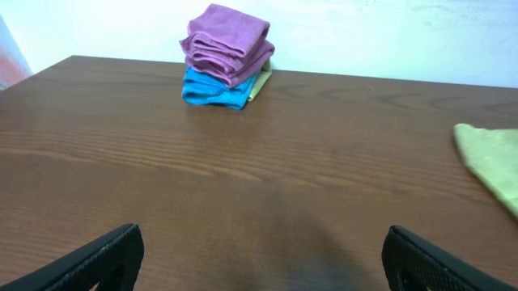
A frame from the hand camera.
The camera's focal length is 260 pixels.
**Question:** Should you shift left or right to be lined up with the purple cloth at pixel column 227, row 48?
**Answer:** left

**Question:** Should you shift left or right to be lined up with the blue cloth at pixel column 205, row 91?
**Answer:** left

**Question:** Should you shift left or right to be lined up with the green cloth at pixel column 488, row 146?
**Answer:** right

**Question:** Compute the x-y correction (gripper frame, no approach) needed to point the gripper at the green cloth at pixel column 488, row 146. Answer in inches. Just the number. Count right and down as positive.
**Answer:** (13.2, 3.8)

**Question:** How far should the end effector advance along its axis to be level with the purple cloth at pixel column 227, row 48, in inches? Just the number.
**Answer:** 14.1

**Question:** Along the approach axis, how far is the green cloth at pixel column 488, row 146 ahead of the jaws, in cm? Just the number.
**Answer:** 27.3

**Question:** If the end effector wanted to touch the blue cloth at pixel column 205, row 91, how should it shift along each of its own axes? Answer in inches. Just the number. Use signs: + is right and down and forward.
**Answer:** (-3.7, 1.7, 14.8)

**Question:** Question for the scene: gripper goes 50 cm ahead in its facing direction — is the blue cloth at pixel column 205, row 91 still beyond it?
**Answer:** no

